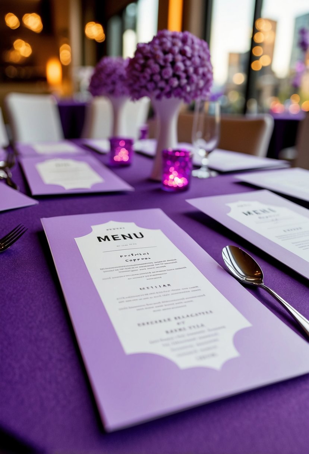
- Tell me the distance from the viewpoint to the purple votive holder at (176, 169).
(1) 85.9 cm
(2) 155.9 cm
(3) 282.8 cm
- 1
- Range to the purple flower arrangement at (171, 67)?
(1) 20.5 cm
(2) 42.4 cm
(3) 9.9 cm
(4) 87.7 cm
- 4
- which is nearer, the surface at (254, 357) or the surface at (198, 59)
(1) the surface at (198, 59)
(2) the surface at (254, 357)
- 2
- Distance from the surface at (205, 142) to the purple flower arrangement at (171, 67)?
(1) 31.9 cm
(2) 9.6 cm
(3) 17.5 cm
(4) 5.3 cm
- 3
